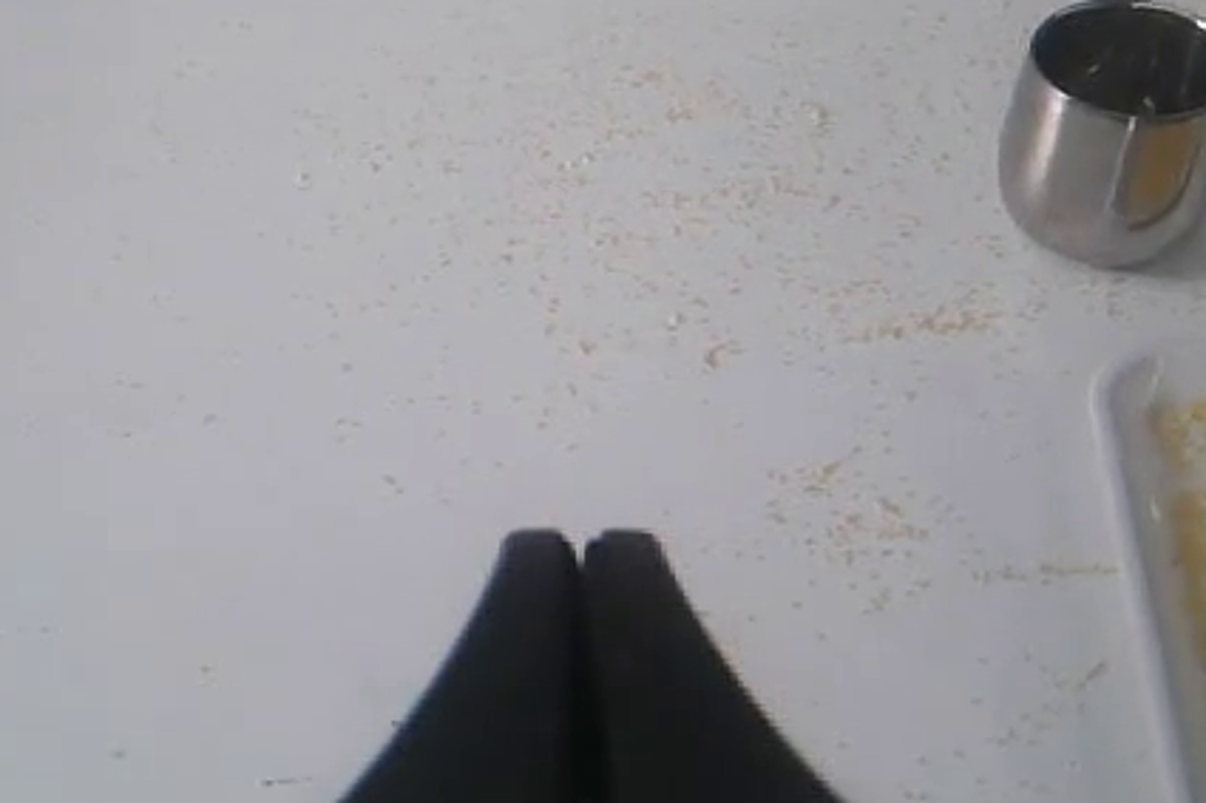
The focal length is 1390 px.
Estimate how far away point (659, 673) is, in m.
0.09
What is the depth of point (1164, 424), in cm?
45.2
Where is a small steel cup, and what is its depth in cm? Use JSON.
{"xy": [1113, 151], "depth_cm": 46.7}
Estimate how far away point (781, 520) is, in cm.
44.4
